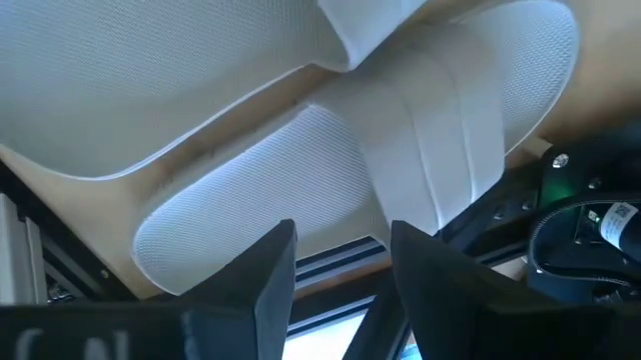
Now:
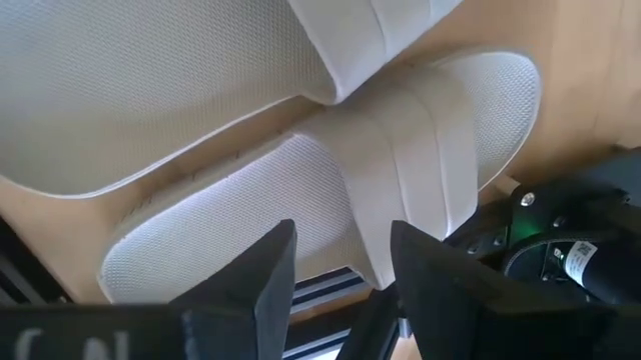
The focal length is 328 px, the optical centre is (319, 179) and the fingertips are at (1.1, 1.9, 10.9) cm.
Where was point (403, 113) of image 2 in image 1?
[421, 76]
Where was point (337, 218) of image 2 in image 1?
[357, 188]
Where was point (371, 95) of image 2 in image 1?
[386, 59]
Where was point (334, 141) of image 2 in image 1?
[348, 110]
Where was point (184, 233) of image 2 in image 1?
[208, 208]
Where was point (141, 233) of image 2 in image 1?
[167, 210]
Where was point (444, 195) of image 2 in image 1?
[467, 161]
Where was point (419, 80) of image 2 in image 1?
[438, 39]
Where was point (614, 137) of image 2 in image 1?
out of view
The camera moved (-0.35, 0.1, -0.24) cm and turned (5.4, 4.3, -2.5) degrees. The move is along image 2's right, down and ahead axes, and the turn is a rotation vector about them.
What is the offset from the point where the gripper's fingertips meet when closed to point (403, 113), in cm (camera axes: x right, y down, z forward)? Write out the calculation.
Match in image 1: (421, 76)
Lens distortion: small
Corrected for the turn = (421, 76) rotated by (-5.4, -4.3, 2.5) degrees = (396, 115)
Shift in x = 396 - 403 = -7 px, too small to triangulate
Estimated depth ≈ 14.9 cm
Right of the camera = (x - centre x) · depth / focal length = (403 - 319) · 14.9 / 328 = 3.8 cm
Down from the camera = (y - centre y) · depth / focal length = (113 - 179) · 14.9 / 328 = -3.0 cm
From the fingertips = (right, down, depth) - fingertips = (3.8, -3.0, 14.9) - (1.1, 1.9, 10.9) = (2.7, -4.9, 4.0) cm
If I closed now, would that point be between the fingertips? no
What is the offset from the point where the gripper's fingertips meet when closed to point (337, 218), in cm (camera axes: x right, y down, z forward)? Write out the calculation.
Match in image 1: (357, 188)
Lens distortion: small
Corrected for the turn = (357, 188) rotated by (-5.4, -4.3, 2.5) degrees = (331, 220)
Shift in x = 331 - 337 = -6 px, too small to triangulate
Estimated depth ≈ 19.2 cm
Right of the camera = (x - centre x) · depth / focal length = (337 - 319) · 19.2 / 328 = 1.1 cm
Down from the camera = (y - centre y) · depth / focal length = (218 - 179) · 19.2 / 328 = 2.3 cm
From the fingertips = (right, down, depth) - fingertips = (1.1, 2.3, 19.2) - (1.1, 1.9, 10.9) = (0.0, 0.4, 8.3) cm
If I closed now, would that point be between the fingertips? no
